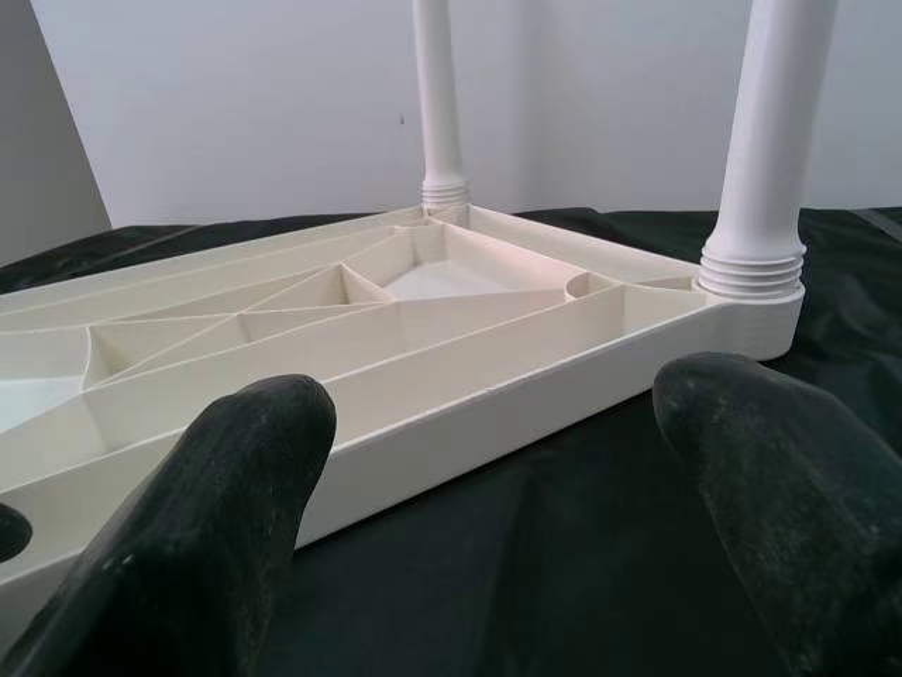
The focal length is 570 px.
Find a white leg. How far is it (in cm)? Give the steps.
Position in the image: (443, 184)
Edge pixels: (421, 105), (456, 103)
Apparent size = √((456 − 421)² + (105 − 103)²) = 35 px
Real size ≈ 3.1 cm
Distance = focal length × real size ÷ apparent size = 570 × 3.1 ÷ 35 = 50.5 cm
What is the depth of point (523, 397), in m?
0.235
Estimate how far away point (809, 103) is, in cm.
24.7
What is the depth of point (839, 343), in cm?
31.2
